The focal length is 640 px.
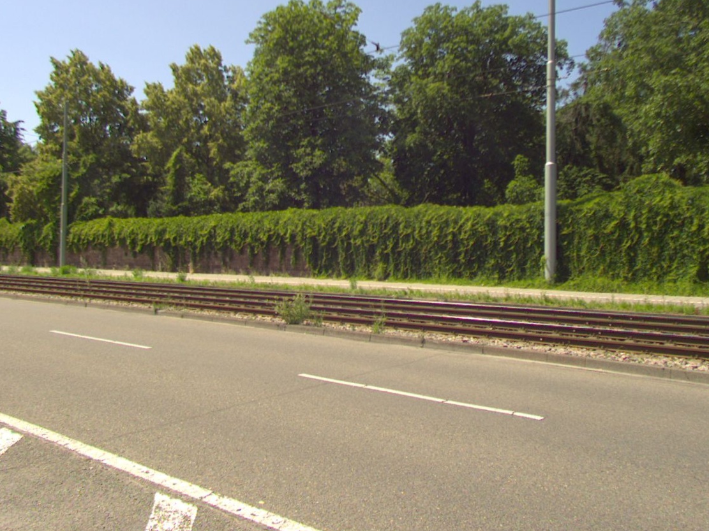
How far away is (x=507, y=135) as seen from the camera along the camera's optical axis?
35.3 m

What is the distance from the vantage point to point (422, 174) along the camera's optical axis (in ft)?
101

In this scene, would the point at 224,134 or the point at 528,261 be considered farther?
the point at 224,134

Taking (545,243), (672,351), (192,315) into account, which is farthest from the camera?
(545,243)

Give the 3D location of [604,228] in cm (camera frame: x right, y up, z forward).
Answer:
(769, 112, 2019)

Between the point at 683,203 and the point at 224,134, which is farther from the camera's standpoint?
the point at 224,134

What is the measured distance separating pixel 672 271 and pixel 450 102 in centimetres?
1402

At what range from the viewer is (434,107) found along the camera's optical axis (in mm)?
30406

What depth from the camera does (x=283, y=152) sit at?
31.7m

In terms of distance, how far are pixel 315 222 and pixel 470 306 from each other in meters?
11.9

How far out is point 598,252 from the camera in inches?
797

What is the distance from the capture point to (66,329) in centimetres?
1165

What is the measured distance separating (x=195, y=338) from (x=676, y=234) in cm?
1467

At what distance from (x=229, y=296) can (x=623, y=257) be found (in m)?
12.1

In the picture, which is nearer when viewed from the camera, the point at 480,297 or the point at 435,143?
the point at 480,297

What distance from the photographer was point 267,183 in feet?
105

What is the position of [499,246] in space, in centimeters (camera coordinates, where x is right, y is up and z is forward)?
(497, 67, 2237)

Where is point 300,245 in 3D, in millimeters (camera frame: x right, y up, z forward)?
(-2406, 856, 27888)

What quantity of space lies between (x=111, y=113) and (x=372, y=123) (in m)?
24.7

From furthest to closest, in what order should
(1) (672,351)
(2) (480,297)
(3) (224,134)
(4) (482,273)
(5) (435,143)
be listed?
(3) (224,134) > (5) (435,143) > (4) (482,273) > (2) (480,297) > (1) (672,351)

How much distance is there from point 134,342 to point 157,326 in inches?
92.9

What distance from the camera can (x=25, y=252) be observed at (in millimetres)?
43866

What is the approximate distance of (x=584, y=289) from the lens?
1988 centimetres
